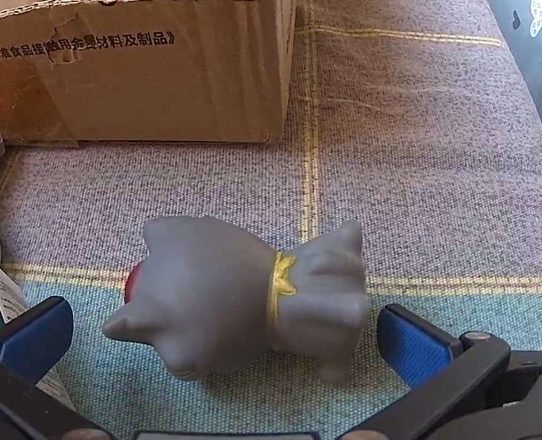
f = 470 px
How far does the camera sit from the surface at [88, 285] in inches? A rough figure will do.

7

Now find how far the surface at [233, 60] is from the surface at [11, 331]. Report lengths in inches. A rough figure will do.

5

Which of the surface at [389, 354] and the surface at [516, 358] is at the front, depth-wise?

surface at [516, 358]

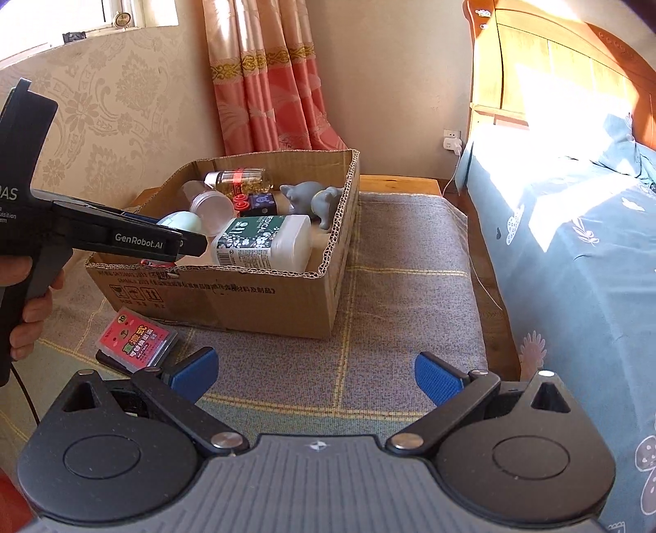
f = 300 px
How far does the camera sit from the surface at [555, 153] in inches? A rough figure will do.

31

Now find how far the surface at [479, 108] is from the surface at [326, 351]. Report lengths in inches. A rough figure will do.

48

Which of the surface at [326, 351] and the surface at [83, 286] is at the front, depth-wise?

surface at [326, 351]

